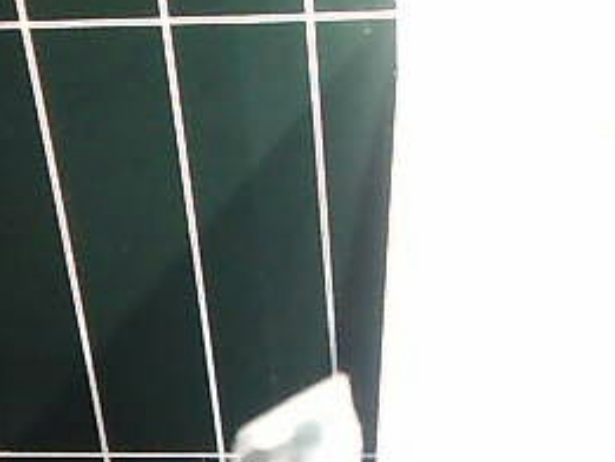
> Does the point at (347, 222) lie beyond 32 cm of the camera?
yes
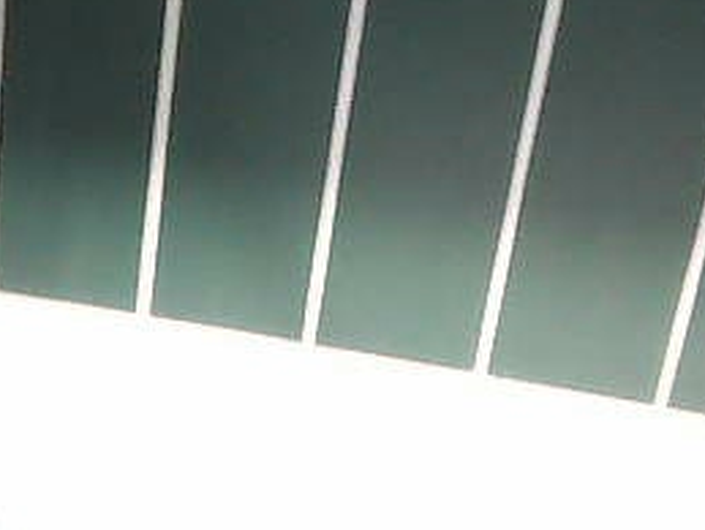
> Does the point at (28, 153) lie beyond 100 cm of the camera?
no
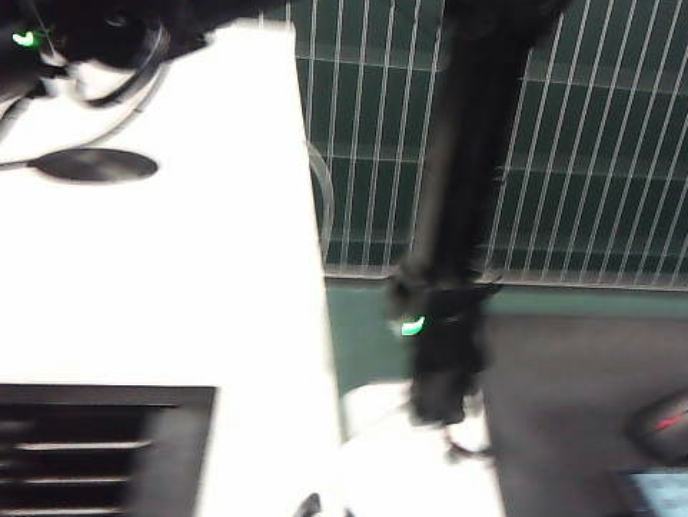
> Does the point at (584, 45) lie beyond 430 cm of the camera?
no
